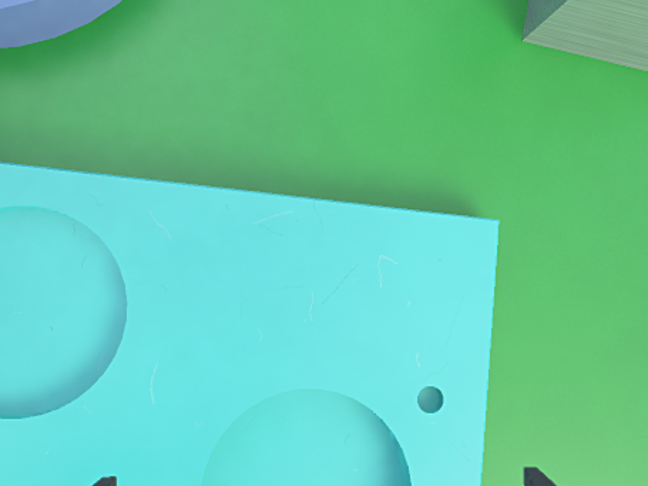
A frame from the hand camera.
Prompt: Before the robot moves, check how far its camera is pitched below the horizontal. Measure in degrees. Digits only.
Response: 82

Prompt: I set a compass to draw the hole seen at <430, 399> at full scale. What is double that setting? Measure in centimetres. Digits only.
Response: 0.6

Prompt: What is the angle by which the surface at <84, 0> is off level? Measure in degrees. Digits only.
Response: 90

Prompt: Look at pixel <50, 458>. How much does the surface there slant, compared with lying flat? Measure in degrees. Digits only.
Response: 0

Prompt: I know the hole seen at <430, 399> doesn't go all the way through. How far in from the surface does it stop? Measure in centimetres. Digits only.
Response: 0.4

